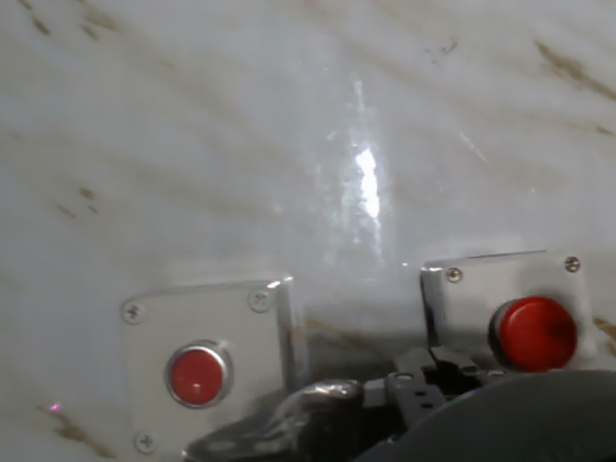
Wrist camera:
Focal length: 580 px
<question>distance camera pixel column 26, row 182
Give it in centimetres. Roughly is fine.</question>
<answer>roughly 37 centimeters</answer>
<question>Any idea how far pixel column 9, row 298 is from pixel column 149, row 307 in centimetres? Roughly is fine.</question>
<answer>roughly 14 centimeters</answer>
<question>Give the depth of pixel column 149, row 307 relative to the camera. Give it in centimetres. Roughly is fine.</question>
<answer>roughly 27 centimeters</answer>
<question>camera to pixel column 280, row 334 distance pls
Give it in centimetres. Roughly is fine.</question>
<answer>roughly 28 centimeters</answer>
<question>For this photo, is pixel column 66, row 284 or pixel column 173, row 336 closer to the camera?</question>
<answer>pixel column 173, row 336</answer>
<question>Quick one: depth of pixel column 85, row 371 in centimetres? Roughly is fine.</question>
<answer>roughly 36 centimeters</answer>
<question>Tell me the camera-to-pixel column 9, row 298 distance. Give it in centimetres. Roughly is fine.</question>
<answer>roughly 36 centimeters</answer>
